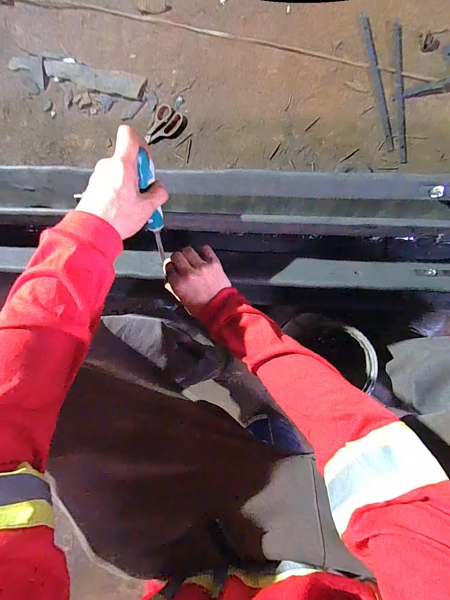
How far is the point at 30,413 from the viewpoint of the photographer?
225 millimetres

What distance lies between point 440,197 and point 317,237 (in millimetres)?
178

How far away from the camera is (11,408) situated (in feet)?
0.69

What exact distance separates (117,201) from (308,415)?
30.1cm

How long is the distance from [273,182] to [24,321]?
357mm

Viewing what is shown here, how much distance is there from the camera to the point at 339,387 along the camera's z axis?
0.29 m

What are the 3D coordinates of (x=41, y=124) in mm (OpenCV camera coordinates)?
(-496, -473, 748)

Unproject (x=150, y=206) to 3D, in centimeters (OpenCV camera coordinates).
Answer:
(-8.5, -10.7, 31.5)

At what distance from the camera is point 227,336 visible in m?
0.38

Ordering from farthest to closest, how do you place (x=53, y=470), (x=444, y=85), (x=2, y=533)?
(x=444, y=85) > (x=53, y=470) > (x=2, y=533)

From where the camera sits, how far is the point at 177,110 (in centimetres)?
71.7

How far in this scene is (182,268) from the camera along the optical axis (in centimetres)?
37.3

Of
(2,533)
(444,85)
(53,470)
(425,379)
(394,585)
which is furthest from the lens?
(444,85)

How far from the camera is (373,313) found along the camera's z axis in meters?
0.62

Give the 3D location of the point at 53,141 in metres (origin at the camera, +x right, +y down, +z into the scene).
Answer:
(-0.465, -0.429, 0.751)

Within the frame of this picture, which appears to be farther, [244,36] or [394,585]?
[244,36]

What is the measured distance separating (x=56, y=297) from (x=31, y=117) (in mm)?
795

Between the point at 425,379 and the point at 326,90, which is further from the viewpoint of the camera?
the point at 326,90

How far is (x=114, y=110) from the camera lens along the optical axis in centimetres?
72.9

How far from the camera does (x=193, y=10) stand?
709mm

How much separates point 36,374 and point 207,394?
0.52 meters

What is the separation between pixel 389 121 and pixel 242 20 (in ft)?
1.49

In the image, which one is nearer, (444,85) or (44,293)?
(44,293)
